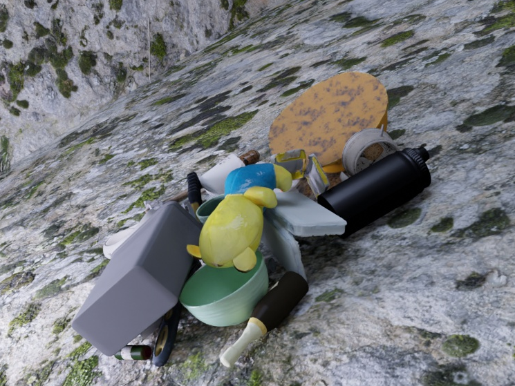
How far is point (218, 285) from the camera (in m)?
0.974
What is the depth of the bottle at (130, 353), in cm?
105.6
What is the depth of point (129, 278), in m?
1.032
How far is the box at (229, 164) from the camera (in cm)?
146.7
